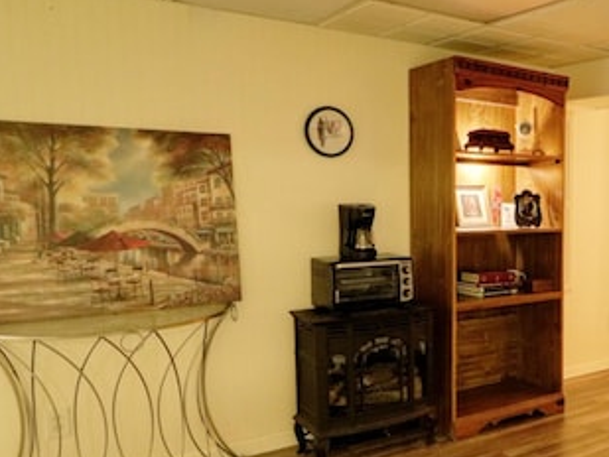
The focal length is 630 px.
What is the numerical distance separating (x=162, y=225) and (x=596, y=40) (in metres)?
2.72

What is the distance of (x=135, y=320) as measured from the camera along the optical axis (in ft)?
10.2

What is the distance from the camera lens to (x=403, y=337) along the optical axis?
3.50 metres

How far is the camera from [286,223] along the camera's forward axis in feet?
12.0

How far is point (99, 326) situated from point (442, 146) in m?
2.04

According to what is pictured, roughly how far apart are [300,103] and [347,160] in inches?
16.7

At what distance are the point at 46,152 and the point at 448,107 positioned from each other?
80.5 inches

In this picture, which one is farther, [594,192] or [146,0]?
[594,192]

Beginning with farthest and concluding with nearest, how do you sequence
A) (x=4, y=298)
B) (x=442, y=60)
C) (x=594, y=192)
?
(x=594, y=192)
(x=442, y=60)
(x=4, y=298)

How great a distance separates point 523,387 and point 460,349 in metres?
0.52

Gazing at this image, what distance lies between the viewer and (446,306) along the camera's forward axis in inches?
143

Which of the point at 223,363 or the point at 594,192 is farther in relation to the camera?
the point at 594,192

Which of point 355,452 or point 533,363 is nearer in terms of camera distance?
point 355,452

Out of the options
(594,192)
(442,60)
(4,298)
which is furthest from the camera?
(594,192)

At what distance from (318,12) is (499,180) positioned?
1.70 metres

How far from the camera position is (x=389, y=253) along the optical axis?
12.8 feet

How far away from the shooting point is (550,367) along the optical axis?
403 cm

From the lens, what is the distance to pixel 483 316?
4.28 m

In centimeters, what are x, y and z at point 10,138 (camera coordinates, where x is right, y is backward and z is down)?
(-126, -310, -38)

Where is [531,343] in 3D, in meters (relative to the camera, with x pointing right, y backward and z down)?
(1.61, -4.25, 0.82)

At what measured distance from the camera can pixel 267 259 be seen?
3597 millimetres

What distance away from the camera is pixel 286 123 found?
3.64m

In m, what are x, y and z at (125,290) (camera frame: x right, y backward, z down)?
(-0.85, -3.29, 0.31)
